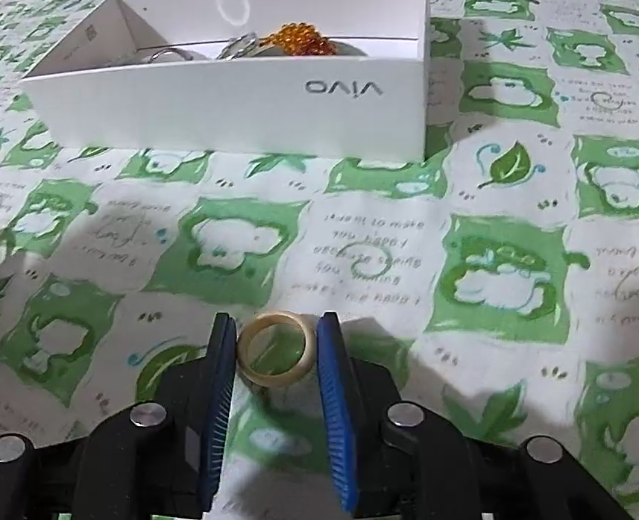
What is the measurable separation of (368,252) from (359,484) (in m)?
0.089

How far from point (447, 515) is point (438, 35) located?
0.230m

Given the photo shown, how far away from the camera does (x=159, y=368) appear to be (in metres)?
0.133

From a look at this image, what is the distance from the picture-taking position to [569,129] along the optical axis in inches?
6.54

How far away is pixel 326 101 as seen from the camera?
154mm

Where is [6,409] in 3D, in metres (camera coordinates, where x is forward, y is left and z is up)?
(0.126, 0.106, -0.055)

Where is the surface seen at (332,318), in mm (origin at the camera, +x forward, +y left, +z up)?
(118, -4, -15)

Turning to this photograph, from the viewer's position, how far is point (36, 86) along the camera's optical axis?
175 millimetres

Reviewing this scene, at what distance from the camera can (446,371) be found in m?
0.121

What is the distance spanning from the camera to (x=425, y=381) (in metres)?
0.120

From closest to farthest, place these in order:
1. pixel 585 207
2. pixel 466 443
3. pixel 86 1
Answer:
pixel 466 443 < pixel 585 207 < pixel 86 1

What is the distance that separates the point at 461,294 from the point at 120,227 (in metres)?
0.128

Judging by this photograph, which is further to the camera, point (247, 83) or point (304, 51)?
point (304, 51)

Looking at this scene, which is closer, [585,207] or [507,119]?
[585,207]

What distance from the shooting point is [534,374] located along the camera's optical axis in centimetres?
11.6

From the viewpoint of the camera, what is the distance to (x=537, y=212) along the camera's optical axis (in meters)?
0.146

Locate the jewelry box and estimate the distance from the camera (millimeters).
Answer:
(233, 100), 162 millimeters

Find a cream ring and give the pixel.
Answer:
(274,346)

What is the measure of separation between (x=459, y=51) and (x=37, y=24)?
1.282 feet
